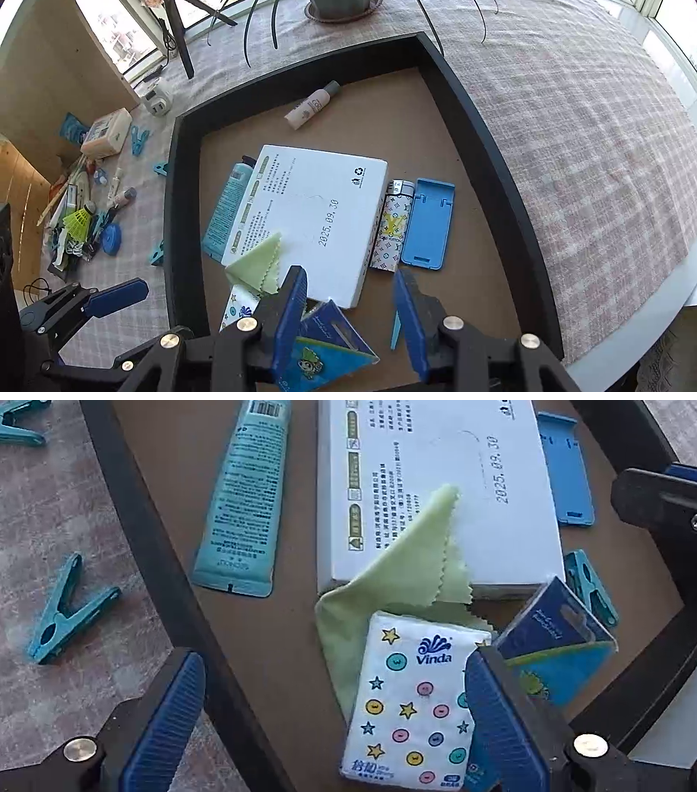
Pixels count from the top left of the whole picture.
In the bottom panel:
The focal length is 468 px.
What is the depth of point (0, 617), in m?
0.178
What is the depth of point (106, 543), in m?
0.201
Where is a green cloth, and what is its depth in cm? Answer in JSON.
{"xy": [405, 561], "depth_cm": 18.8}
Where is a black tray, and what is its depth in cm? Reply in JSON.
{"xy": [131, 469], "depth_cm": 16.9}
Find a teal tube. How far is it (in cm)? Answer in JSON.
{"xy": [243, 500], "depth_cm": 21.0}
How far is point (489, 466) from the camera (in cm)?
21.7
